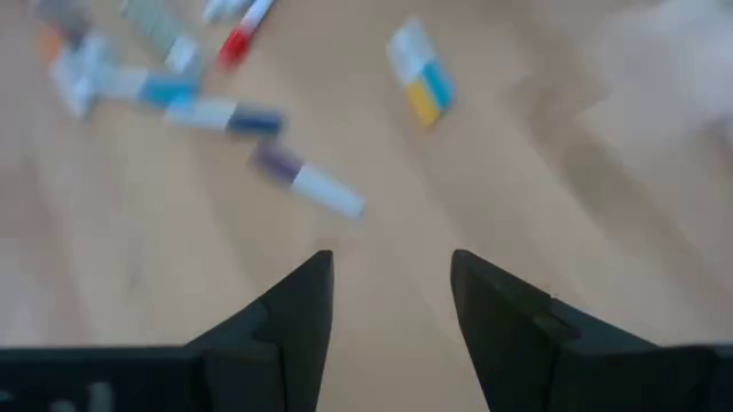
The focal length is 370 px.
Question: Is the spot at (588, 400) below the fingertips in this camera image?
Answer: Yes.

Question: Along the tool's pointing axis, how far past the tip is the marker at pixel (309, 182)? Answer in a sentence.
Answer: The marker at pixel (309, 182) lies ahead of the gripper tips, along the gripper axis, by 15.1 cm.

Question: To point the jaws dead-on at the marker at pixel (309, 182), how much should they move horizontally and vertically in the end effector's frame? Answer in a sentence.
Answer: The alignment correction needed for the marker at pixel (309, 182) in the gripper's own frame is 5.0 cm left and 2.1 cm down.

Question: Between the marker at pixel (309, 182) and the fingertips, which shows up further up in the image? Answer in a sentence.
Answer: The marker at pixel (309, 182) is further up in the image.

